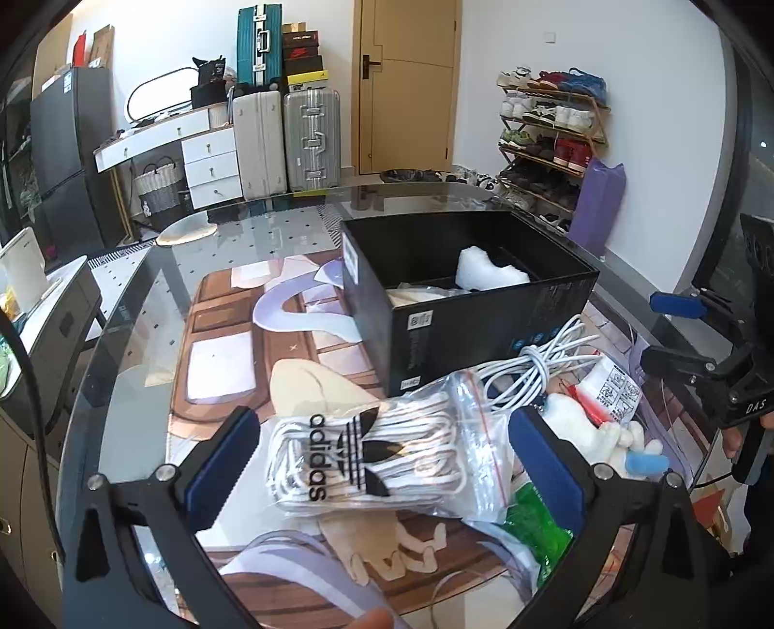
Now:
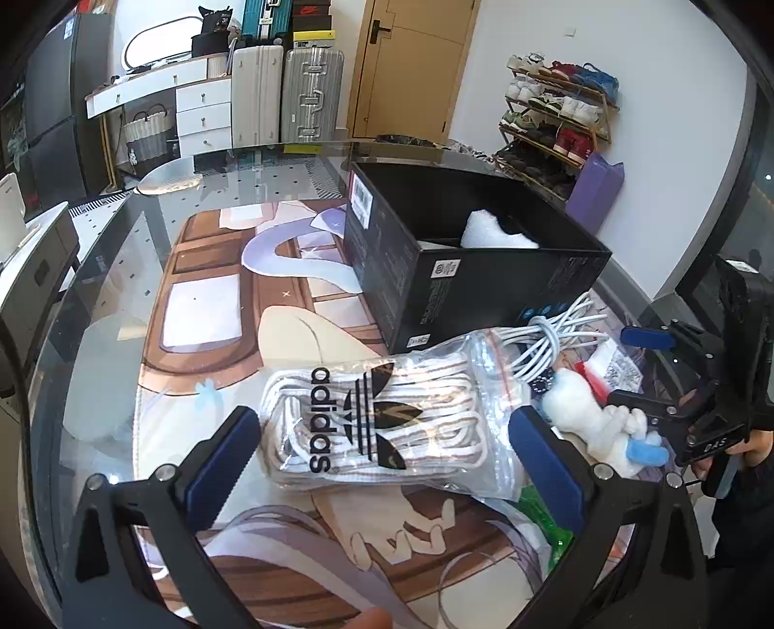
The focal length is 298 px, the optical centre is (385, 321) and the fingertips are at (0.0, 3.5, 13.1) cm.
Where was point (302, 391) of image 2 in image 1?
[302, 434]
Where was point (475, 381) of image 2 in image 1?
[455, 417]
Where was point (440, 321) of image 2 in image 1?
[430, 363]
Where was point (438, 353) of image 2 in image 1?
[420, 395]
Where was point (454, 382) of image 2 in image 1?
[433, 419]
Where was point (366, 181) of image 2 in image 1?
[352, 240]
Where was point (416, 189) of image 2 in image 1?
[405, 236]
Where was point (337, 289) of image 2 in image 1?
[339, 340]
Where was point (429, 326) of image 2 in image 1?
[418, 369]
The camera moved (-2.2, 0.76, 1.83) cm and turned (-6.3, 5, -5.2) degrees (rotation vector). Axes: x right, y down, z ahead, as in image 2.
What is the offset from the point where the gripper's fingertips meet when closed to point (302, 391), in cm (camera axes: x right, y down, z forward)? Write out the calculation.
Same point in image 1: (302, 434)
Lens distortion: too large to triangulate
Depth ≈ 11.8 cm
Right of the camera ≈ -3.4 cm
Down from the camera ≈ 2.9 cm
Offset = (right, down, depth) − fingertips = (-3.4, 2.9, 11.8) − (0.0, 3.5, 13.1) = (-3.4, -0.6, -1.3) cm
If I closed now, would that point be between the fingertips? maybe
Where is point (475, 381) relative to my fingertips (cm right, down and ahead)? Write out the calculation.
Same point in image 1: (455, 417)
Lens distortion: small
Without the rotation = (455, 417) rotated by (6.3, -5, 5.2) degrees = (419, 385)
Parallax in x = 419 − 475 = -56 px
Pixels from centre = 419 − 385 = 34 px
Depth = (focal length × move right − pixels from centre × move ahead) ÷ parallax = (298 × (-2.2) − 34 × 1.83) ÷ (-56) = (-655.6 − 62.22) ÷ (-56) = -717.82 ÷ (-56) = 12.8 cm
Right of the camera ≈ 4.1 cm
Down from the camera ≈ 2.7 cm
Offset = (right, down, depth) − fingertips = (4.1, 2.7, 12.8) − (0.0, 3.5, 13.1) = (4.1, -0.8, -0.3) cm
If I closed now, would that point be between the fingertips? maybe
